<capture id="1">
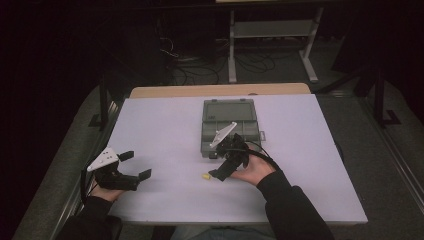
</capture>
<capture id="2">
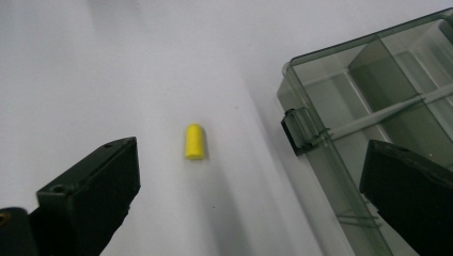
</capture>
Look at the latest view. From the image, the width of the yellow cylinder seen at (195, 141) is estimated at one centimetre.
